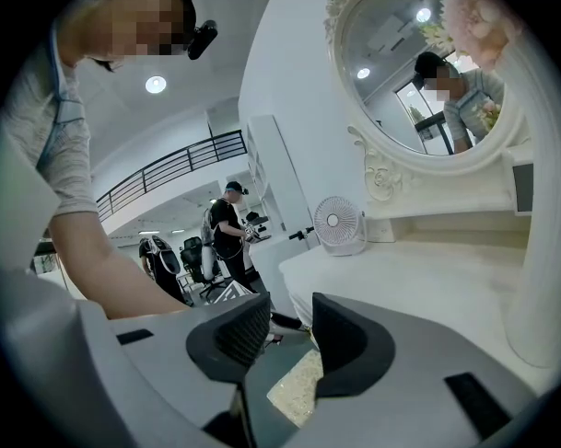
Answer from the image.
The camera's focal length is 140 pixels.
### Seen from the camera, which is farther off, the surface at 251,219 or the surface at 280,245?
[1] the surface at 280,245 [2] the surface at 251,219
2

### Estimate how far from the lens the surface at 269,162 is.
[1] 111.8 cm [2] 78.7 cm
1

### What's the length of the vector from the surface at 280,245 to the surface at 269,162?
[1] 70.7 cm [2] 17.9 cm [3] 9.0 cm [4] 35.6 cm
1

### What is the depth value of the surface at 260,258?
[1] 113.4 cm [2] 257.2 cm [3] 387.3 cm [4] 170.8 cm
1

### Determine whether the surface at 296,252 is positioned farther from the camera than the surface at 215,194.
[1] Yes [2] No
2

